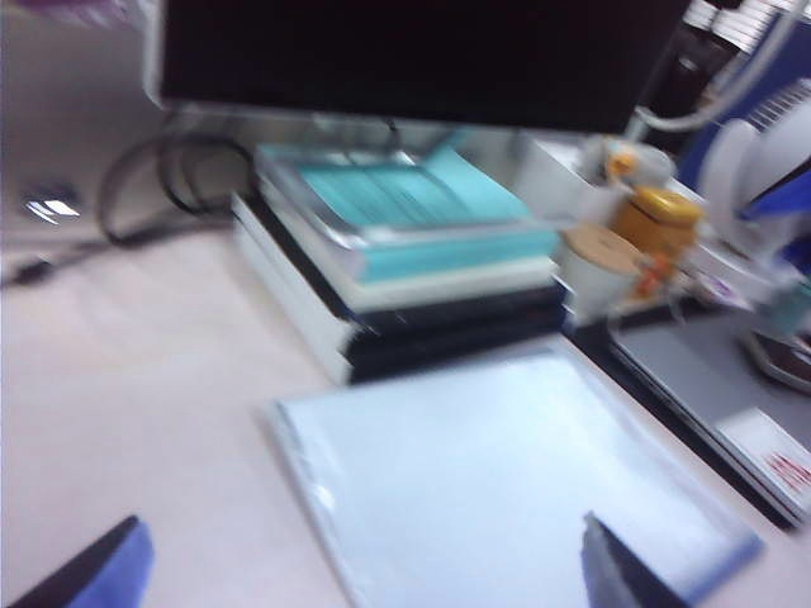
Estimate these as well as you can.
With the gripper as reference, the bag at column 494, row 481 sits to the right.
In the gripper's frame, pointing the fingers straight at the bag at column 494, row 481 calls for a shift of 6.5 centimeters right and 24.2 centimeters down.
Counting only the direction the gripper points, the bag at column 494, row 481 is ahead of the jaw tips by 24.6 centimeters.
